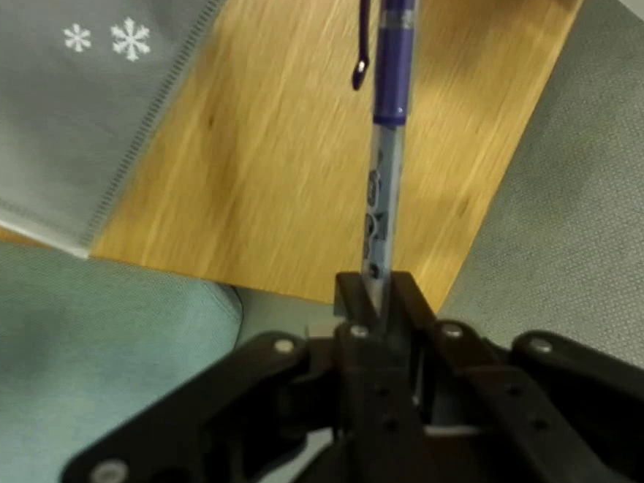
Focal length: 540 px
[request] Given the blue pen located at x=393, y=66 and point x=222, y=90, return the one farther from the camera. Answer in a sentence.
[reply] Between the blue pen located at x=393, y=66 and point x=222, y=90, the more distant from the lens is point x=222, y=90.
[request] Range to point x=207, y=80? Report lengths in mm. A rough figure will do. Answer in a sentence.
[reply] The range from the camera to point x=207, y=80 is 187 mm.
[request] How far apart are point x=548, y=186 and the blue pen located at x=393, y=66 in real space, point to point? Report lengths in mm. A rough figure will do. Answer in a sentence.
[reply] In the real scene, point x=548, y=186 and the blue pen located at x=393, y=66 are separated by 239 mm, point to point.
